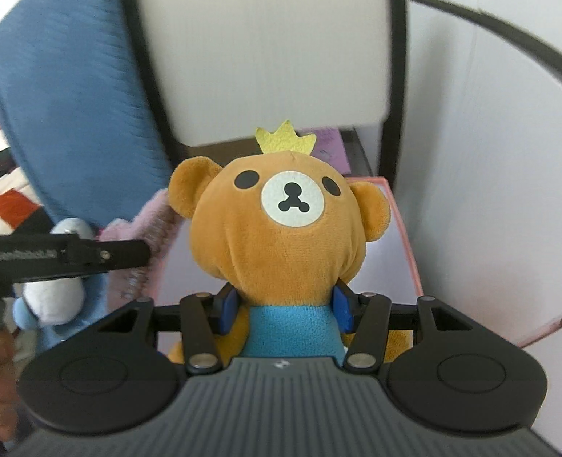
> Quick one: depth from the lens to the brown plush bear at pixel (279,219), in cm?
11.1 centimetres
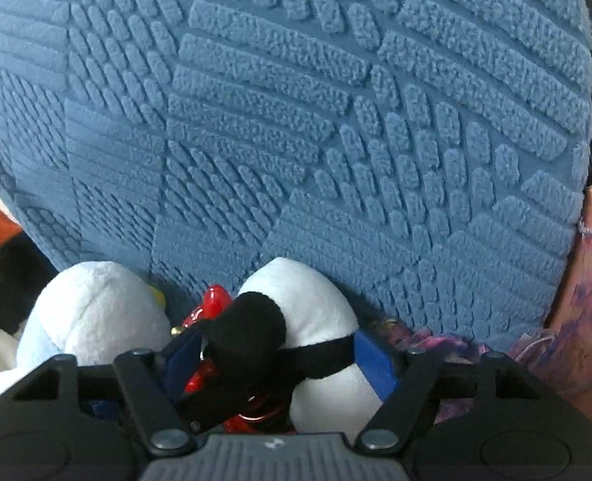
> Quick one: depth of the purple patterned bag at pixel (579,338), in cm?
9.6 centimetres
